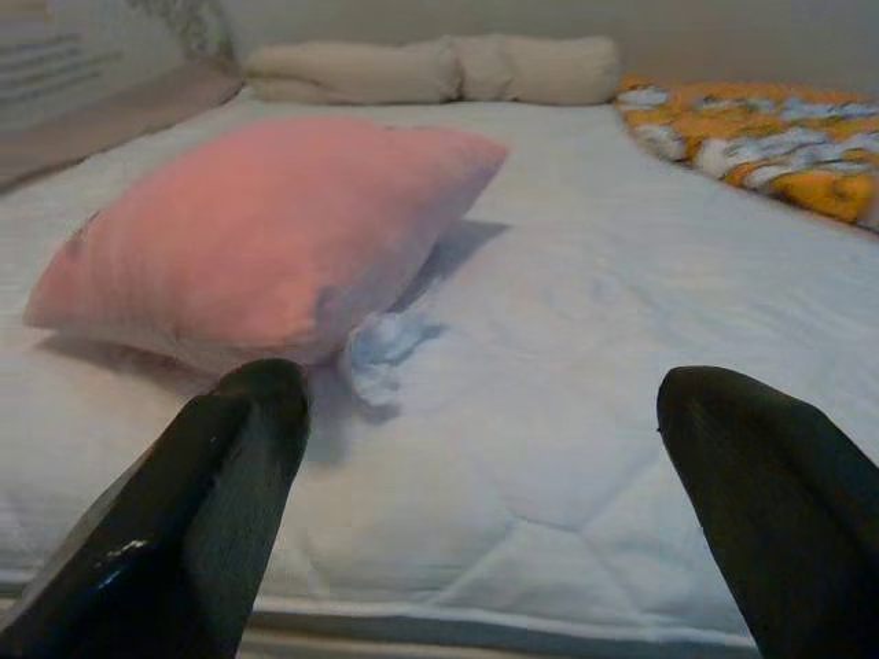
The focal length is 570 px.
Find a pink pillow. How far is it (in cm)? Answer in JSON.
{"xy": [289, 229], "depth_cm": 35.7}
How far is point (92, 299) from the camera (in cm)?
37.7
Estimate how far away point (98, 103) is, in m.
0.97
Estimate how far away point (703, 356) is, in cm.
43.8
